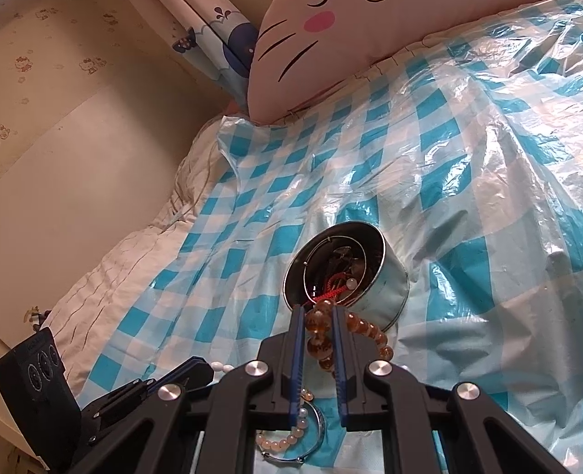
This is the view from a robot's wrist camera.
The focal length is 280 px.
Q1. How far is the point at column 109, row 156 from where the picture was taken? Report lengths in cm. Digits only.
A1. 83.0

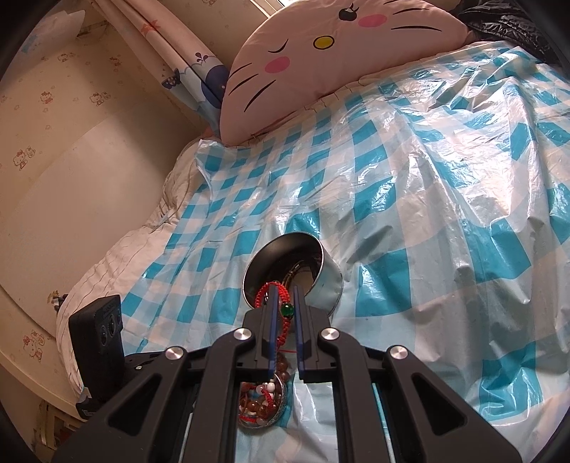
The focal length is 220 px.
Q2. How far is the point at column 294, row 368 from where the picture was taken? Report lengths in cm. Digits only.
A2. 18.0

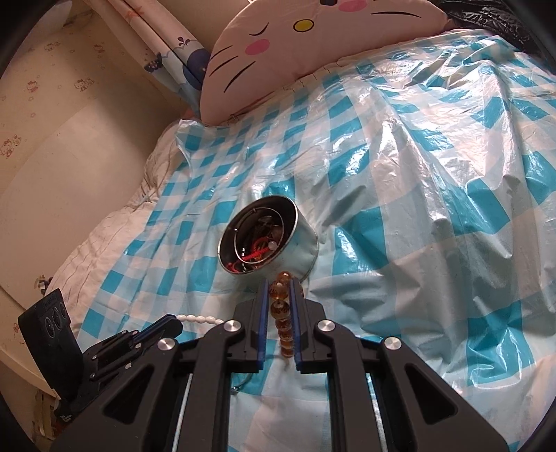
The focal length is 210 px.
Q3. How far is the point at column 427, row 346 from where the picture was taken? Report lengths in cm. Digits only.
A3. 10.1

